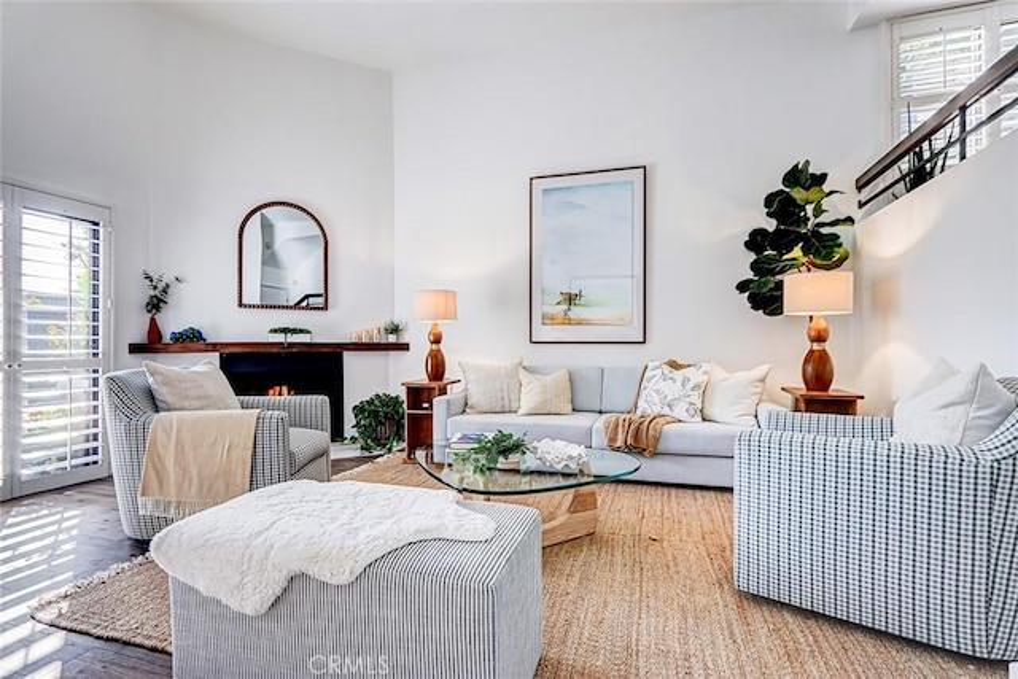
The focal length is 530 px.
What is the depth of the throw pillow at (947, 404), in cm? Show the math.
Edges: (895, 404), (1017, 404)
Actual size ≈ 39.4 cm
Apparent size = 1017 − 895 = 122 px
Distance = focal length × actual size / apparent size = 530 × 39.4 / 122 = 171.2 cm
